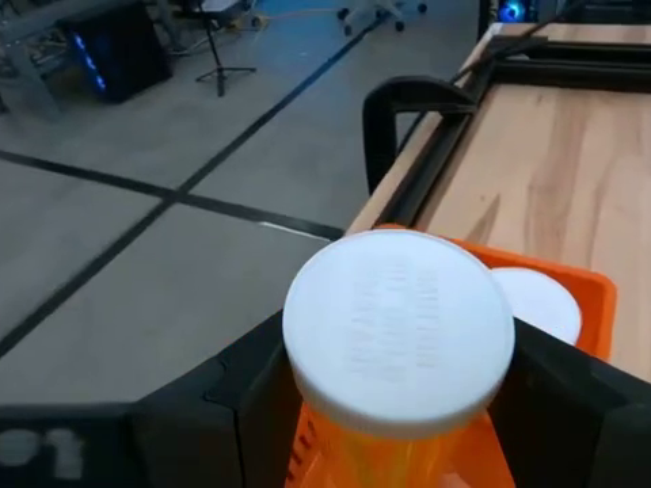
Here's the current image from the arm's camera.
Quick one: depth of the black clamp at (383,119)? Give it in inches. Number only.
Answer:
15.9
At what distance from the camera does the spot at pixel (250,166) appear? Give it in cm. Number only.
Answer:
199.8
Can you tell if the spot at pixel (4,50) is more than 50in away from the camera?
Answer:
yes
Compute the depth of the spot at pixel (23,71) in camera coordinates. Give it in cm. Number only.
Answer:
255.6
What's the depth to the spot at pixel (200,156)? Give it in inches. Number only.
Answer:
83.8
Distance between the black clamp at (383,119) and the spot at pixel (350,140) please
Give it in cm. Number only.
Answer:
167.2
